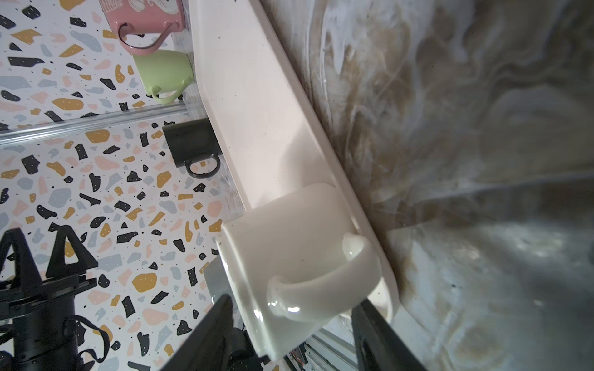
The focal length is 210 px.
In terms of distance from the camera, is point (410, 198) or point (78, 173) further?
point (78, 173)

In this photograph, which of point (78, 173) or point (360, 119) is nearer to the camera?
point (360, 119)

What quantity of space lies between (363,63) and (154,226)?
82.1 centimetres

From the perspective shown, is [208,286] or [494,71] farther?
[208,286]

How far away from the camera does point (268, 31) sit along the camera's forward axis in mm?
142

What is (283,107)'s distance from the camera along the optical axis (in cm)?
17.2

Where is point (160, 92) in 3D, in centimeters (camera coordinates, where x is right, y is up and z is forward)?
(-30.0, 19.2, 45.2)

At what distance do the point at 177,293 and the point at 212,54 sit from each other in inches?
26.98

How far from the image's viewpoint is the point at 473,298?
9.2cm

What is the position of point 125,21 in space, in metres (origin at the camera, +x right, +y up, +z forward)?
(-0.279, 0.250, 0.334)

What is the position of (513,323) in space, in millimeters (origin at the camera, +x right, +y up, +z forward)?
(82, -49, 82)

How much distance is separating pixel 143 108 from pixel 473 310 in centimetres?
100.3

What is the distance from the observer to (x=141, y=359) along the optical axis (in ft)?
1.976

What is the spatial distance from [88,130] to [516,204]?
104.1 centimetres

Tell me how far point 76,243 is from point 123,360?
477mm

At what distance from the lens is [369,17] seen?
3.62 inches

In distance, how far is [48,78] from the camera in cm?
55.2

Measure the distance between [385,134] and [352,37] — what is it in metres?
0.047

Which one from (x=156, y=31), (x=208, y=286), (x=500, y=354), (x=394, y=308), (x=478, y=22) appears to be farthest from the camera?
(x=156, y=31)

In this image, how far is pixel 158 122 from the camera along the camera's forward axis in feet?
2.651

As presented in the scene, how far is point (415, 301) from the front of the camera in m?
0.120

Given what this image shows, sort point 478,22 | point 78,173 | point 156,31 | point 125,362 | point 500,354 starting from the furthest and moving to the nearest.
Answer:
point 78,173
point 125,362
point 156,31
point 500,354
point 478,22

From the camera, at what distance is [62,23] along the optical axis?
47.2 cm
